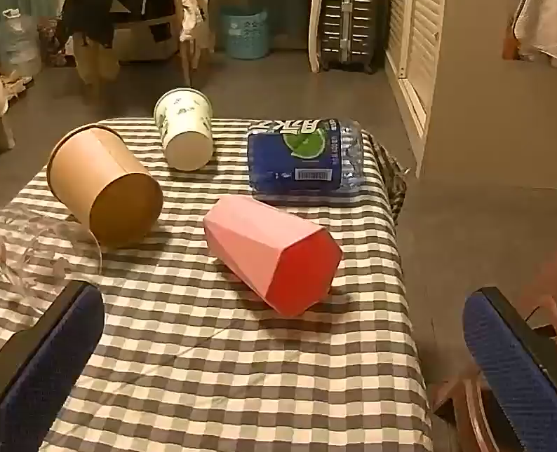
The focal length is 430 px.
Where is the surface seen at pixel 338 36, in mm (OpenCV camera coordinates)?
(327, -1018, 2170)

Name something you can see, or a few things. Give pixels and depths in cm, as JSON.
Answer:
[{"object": "brown paper cup", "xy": [106, 185], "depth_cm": 32.1}, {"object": "pink faceted cup", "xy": [274, 256], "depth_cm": 27.1}, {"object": "checked table", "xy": [250, 427], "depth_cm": 23.4}]

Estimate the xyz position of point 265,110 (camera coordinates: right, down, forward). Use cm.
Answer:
(-5.8, -50.9, 186.6)

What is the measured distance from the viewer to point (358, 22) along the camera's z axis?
6.916 feet

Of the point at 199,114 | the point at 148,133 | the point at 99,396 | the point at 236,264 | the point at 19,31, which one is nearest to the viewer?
the point at 99,396

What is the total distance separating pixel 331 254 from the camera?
299 mm

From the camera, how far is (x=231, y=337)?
29.0cm

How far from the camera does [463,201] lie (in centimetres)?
130.2

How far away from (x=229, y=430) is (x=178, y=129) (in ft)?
1.032

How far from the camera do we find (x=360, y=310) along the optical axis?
304mm

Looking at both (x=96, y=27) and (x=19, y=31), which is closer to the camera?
(x=96, y=27)

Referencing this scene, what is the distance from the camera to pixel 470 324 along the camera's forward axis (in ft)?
0.342

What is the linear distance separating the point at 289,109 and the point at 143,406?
69.40 inches

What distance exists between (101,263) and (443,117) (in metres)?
1.164

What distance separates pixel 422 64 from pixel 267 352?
4.896 ft

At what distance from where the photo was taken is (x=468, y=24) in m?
1.040

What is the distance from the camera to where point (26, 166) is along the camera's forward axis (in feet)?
4.859

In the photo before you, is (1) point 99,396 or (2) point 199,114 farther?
(2) point 199,114
